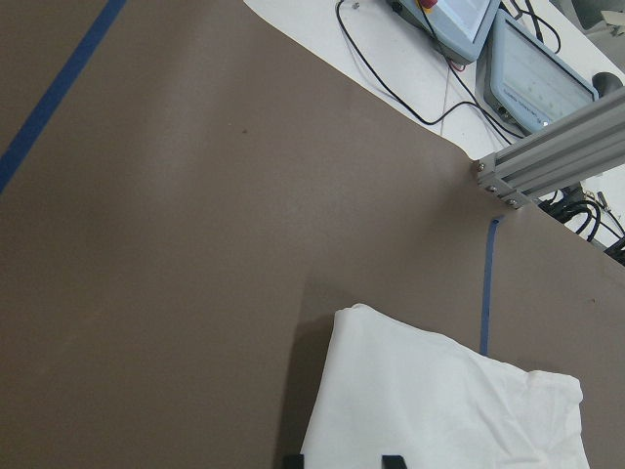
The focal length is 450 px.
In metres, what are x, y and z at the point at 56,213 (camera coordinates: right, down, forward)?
(-0.151, -0.014, 0.267)

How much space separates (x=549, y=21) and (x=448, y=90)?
1.498ft

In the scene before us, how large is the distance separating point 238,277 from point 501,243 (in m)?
0.304

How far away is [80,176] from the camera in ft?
0.920

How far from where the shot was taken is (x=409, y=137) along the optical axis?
45.8cm

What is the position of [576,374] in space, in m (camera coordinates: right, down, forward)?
(0.282, 0.147, 0.485)

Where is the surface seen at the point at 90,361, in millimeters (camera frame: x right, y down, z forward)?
(-124, 69, 253)

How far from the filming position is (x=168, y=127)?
321mm

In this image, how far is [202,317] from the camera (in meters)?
0.294

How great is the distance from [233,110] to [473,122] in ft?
1.578

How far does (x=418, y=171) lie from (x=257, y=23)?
0.662 feet

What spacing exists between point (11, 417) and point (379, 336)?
0.804ft

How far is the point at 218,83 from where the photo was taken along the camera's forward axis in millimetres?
355

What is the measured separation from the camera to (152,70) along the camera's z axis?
0.328m

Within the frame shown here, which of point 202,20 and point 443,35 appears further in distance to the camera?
point 443,35

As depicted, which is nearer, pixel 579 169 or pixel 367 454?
pixel 367 454

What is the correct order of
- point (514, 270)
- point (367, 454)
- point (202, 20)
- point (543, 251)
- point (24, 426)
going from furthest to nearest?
point (543, 251)
point (514, 270)
point (202, 20)
point (367, 454)
point (24, 426)

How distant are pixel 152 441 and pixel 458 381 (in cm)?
25.4

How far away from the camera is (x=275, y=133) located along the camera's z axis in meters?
0.370

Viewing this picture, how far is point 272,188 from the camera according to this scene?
35.3 cm

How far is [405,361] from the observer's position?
1.209 ft

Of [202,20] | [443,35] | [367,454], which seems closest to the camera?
[367,454]

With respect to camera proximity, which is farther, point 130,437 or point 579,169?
point 579,169
